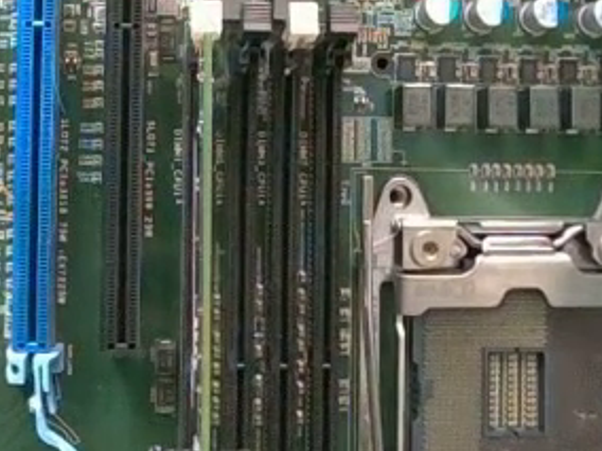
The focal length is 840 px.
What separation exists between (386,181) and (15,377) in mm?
100

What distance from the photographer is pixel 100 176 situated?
19.6 centimetres

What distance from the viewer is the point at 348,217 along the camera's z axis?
0.681 feet

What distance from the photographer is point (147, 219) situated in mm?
199

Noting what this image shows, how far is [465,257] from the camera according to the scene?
0.211 metres

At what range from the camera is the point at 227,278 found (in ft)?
0.659

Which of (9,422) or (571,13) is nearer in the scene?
(9,422)

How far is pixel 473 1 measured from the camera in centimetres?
21.1

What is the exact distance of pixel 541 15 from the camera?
209mm

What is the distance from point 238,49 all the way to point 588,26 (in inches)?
3.45

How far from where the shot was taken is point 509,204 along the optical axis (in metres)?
0.216

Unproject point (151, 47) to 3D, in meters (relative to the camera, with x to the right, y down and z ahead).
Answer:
(-0.036, -0.043, 0.197)

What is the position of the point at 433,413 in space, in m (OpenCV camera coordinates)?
(0.031, 0.045, 0.211)

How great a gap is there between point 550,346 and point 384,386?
4.2 centimetres

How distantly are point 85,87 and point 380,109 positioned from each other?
2.84 inches

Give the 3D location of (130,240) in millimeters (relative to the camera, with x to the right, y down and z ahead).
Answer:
(-40, 4, 194)

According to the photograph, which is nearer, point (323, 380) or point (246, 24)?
point (246, 24)

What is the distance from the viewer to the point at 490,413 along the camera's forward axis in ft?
0.703

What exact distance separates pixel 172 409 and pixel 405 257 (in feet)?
0.219
